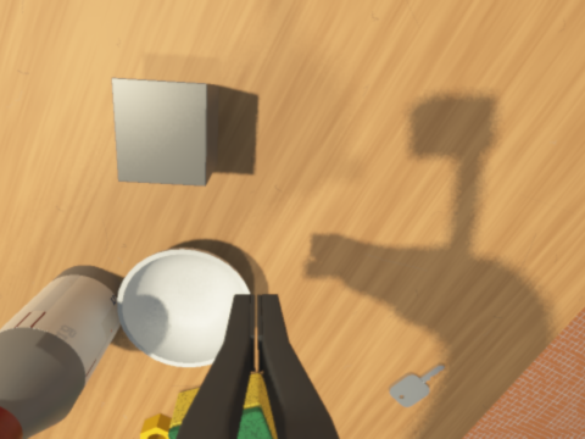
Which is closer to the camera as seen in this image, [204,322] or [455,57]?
[455,57]

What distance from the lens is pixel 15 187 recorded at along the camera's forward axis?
22.4 cm

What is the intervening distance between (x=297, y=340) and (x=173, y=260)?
0.359ft

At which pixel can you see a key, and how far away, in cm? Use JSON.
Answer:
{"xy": [412, 387], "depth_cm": 29.8}

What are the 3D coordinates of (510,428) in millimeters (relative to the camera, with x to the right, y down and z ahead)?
(651, 631, 1202)

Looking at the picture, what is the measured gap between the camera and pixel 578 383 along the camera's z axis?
1.164 meters

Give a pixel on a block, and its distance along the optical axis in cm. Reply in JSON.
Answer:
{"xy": [165, 131], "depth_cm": 16.7}

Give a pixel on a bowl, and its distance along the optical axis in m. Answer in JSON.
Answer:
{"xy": [179, 305], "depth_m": 0.257}

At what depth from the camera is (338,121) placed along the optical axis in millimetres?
231

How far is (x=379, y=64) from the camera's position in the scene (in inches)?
8.76

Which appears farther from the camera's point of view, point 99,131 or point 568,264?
point 568,264

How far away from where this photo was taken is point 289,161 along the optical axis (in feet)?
0.773

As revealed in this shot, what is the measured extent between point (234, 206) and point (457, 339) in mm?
193

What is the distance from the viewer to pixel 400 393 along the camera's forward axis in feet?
0.982

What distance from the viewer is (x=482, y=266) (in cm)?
27.2

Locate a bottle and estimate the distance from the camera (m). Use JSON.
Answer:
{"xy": [38, 360], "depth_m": 0.166}

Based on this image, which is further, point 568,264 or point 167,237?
point 568,264

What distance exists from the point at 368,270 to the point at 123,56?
0.204 meters

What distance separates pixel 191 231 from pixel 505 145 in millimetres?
204

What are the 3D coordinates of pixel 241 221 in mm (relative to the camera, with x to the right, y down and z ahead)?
(-34, 1, 245)

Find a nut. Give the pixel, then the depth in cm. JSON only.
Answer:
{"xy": [156, 427], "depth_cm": 27.7}

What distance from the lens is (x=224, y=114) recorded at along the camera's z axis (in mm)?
222
